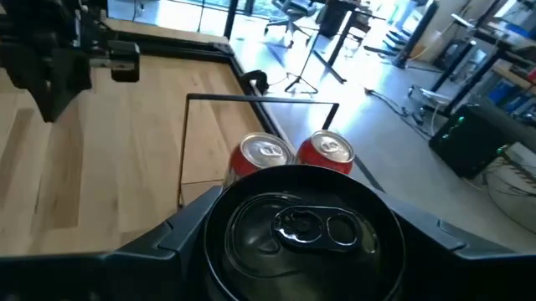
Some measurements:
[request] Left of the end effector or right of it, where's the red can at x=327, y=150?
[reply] Right
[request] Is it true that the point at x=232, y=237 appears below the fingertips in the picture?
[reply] Yes
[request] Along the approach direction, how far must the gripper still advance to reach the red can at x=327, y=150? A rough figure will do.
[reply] Around 7 in
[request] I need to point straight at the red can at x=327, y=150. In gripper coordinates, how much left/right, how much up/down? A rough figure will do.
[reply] 2 in right, 2 in down
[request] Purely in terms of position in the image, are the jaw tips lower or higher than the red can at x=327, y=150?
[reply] Lower
